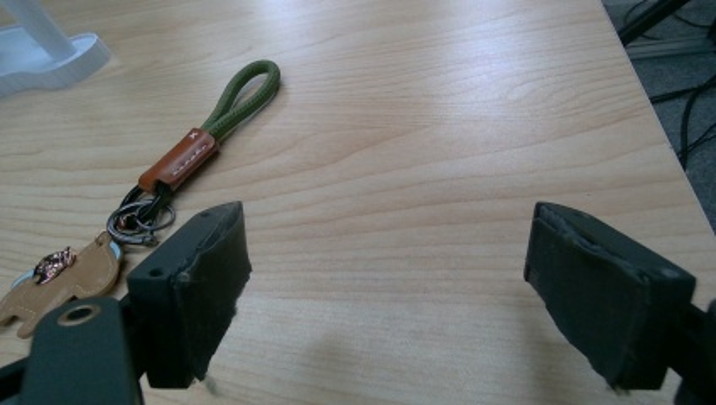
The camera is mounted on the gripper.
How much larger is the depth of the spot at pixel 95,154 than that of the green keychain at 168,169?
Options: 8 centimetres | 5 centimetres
5 centimetres
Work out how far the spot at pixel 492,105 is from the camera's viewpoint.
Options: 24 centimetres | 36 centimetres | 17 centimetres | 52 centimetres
17 centimetres
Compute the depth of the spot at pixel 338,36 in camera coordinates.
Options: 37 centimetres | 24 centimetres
24 centimetres
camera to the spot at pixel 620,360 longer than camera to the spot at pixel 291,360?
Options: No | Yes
No
